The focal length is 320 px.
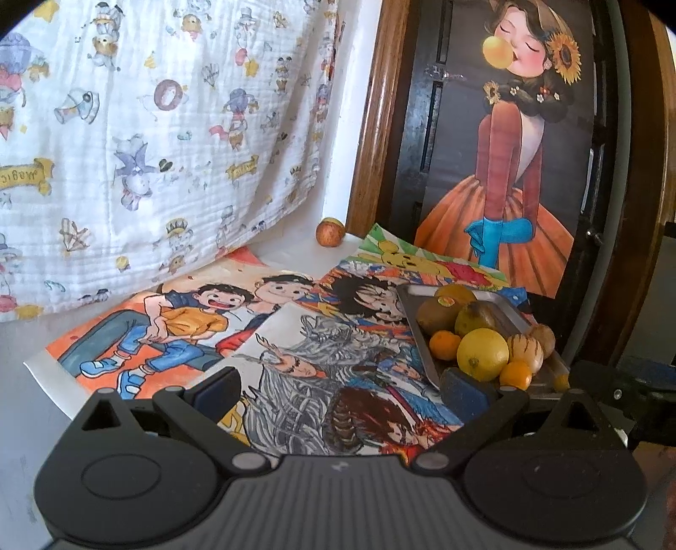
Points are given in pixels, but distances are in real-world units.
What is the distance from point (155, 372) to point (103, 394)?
0.548 feet

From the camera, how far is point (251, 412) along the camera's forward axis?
0.657ft

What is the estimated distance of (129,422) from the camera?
63mm

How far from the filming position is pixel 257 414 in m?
0.199

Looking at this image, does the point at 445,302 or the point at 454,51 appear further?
the point at 454,51

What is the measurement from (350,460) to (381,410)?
17.5 centimetres

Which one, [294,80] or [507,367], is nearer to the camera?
[507,367]

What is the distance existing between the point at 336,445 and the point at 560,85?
1253 millimetres

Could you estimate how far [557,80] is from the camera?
70.9 cm

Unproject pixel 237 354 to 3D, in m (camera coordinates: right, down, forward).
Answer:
(-0.094, 0.056, 0.272)

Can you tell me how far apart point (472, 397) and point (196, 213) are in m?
0.348

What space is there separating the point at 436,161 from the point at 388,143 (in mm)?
255

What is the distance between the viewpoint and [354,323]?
376mm

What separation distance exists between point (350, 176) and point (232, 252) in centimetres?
42.7

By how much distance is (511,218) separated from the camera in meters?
0.919

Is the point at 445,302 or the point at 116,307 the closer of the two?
the point at 116,307

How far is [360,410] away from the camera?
223 mm

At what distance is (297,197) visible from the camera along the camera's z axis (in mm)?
598

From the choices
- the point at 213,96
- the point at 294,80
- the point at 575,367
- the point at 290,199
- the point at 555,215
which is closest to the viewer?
the point at 575,367

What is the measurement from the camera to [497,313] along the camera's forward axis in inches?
18.31

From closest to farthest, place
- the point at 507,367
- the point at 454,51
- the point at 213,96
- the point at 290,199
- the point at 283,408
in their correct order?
the point at 283,408 < the point at 507,367 < the point at 213,96 < the point at 290,199 < the point at 454,51

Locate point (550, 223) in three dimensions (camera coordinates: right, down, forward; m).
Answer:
(0.728, -0.242, 0.896)

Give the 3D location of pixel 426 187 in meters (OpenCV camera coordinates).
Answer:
(0.275, -0.338, 0.938)
